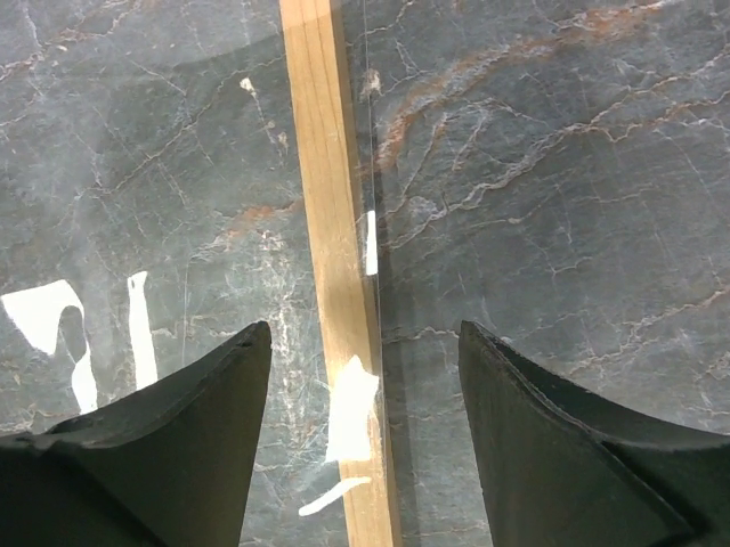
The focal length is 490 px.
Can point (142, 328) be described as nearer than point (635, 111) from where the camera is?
No

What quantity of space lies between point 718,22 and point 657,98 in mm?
26

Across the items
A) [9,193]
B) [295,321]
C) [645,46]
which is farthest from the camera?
[9,193]

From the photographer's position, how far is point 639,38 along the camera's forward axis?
6.03 inches

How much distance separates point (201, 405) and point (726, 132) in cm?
16.9

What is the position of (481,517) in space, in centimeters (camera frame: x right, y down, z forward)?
(4.5, 9.4, 18.8)

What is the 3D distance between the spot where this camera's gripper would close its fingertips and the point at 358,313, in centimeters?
3.6

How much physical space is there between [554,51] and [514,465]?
0.432 ft

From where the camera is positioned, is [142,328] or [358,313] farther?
[142,328]

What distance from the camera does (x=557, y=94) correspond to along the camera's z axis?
0.529 ft

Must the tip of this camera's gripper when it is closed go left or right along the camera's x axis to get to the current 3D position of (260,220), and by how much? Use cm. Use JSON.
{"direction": "left", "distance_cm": 4.0}

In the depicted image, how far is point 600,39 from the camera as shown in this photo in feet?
0.512

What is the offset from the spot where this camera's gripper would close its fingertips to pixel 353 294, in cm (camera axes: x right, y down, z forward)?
(-0.4, -1.0, 3.5)

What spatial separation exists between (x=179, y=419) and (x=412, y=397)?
12.1 cm

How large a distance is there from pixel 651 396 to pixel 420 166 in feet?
0.369

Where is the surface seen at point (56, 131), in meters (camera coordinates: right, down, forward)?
(-0.132, -0.061, 0.210)

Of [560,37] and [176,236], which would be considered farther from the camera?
[176,236]

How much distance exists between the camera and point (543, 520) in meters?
0.079

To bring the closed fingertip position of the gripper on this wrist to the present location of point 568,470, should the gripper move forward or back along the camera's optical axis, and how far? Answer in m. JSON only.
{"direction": "back", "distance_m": 0.081}

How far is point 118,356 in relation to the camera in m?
0.218

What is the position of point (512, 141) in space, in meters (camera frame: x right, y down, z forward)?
(0.050, -0.045, 0.167)

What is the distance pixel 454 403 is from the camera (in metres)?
0.184

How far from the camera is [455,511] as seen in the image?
190 millimetres

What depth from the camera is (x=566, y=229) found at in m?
0.166

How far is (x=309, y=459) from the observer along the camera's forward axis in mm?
202

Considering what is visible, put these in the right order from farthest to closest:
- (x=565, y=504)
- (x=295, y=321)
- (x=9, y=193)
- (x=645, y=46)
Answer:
(x=9, y=193) > (x=295, y=321) > (x=645, y=46) > (x=565, y=504)

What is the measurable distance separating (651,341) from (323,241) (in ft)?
0.392
